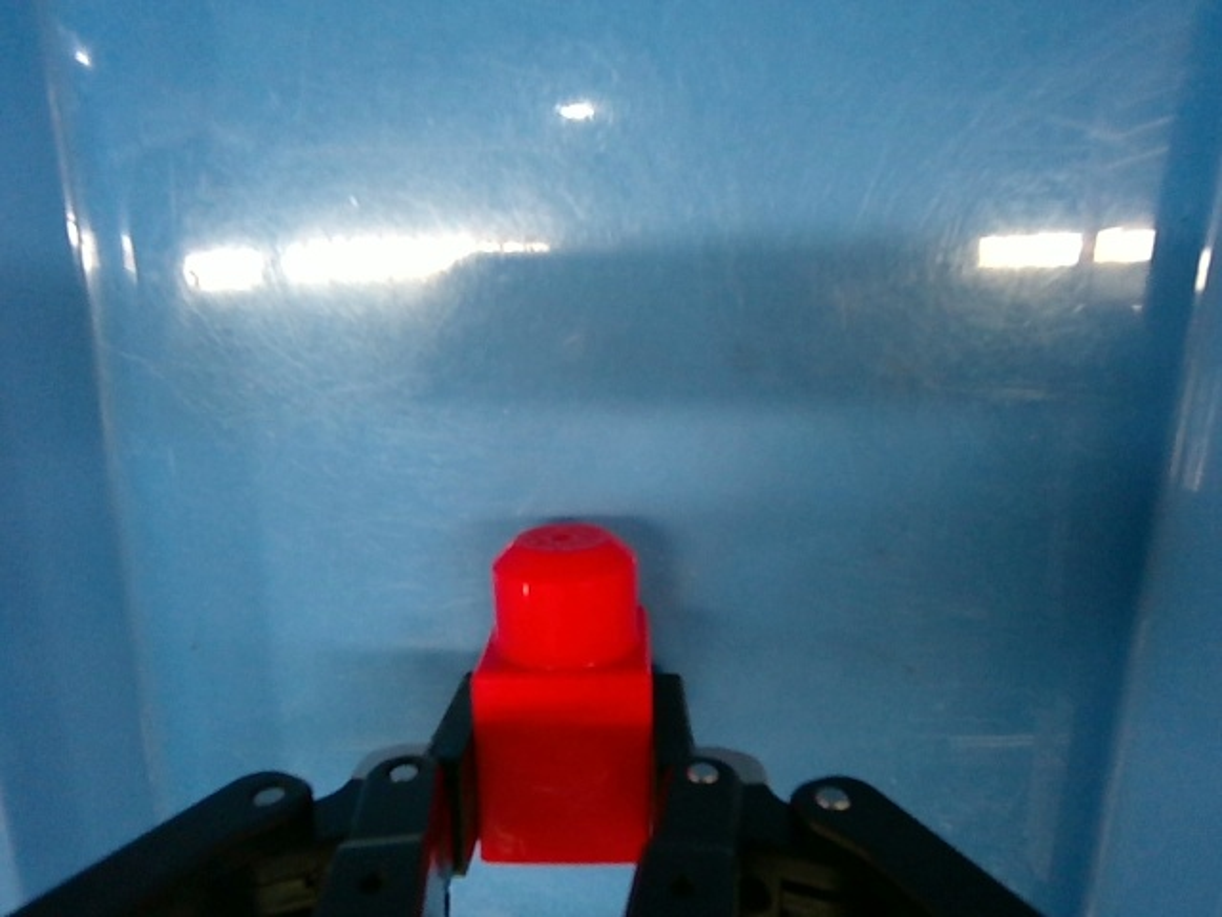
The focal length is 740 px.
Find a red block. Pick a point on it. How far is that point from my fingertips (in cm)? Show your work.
Where the fingertips would meet: at (570, 746), depth ≈ 16.4 cm
Red block: at (562, 682), depth ≈ 12.6 cm
Forward = object depth - fingertip depth = 12.6 - 16.4 = -3.8 cm
Right of the fingertips ≈ 0.1 cm
Down from the fingertips ≈ -2.5 cm
Distance = √(forward² + right² + down²) = √((-3.8)² + 0.1² + (-2.5)²) = 4.5 cm
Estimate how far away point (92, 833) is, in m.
0.15
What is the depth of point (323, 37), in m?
0.13
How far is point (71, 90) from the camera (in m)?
0.13
